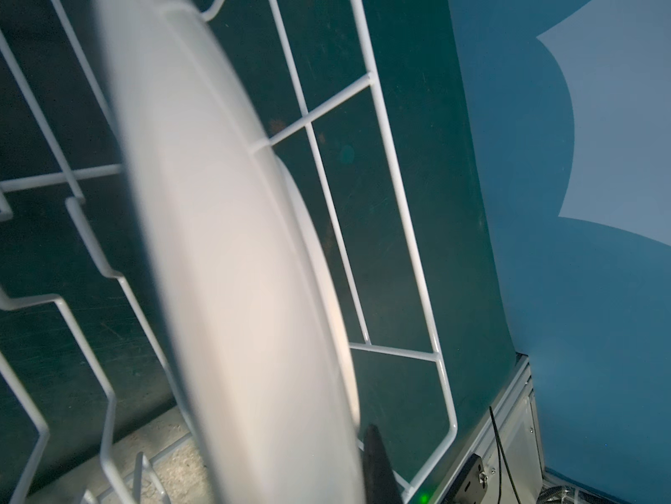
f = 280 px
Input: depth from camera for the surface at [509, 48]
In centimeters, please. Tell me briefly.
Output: 38 centimeters, roughly.
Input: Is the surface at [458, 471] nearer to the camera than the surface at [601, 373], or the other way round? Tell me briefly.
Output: Should be the surface at [458, 471].
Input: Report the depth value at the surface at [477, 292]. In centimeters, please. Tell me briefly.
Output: Roughly 41 centimeters from the viewpoint.
